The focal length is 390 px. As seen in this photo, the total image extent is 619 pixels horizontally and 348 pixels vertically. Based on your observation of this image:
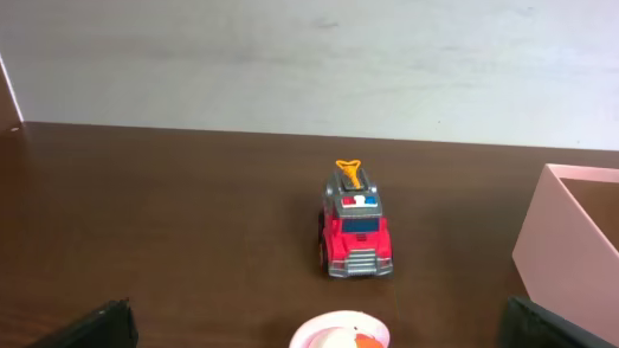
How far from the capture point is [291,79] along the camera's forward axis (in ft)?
1.95

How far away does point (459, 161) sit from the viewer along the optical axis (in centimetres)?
55.0

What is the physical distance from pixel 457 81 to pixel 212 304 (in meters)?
0.46

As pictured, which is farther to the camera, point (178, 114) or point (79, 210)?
point (178, 114)

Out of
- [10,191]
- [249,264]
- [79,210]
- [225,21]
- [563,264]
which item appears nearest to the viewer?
[563,264]

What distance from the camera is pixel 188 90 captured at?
0.62 m

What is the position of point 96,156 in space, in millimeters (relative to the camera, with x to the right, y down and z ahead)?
(-306, -24, 558)

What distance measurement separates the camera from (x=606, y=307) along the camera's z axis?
0.23 m

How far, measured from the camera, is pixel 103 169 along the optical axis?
1.714ft

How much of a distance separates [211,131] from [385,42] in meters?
0.31

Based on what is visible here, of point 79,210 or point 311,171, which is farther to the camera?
point 311,171

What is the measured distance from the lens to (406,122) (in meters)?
0.61

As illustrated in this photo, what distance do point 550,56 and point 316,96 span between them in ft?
1.12

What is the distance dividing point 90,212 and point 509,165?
0.55 meters

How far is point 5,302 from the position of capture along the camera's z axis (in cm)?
31.8

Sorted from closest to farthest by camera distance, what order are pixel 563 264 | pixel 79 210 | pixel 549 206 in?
pixel 563 264 → pixel 549 206 → pixel 79 210

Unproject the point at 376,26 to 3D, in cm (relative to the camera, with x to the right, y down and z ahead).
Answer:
(9.6, -20.8, 54.5)

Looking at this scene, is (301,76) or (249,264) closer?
(249,264)

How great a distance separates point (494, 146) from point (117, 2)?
0.61 m

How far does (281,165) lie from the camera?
1.770 feet

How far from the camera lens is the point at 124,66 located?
61.4 cm

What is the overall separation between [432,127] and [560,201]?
0.33 metres

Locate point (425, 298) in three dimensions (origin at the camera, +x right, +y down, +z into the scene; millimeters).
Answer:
(99, 106, 322)
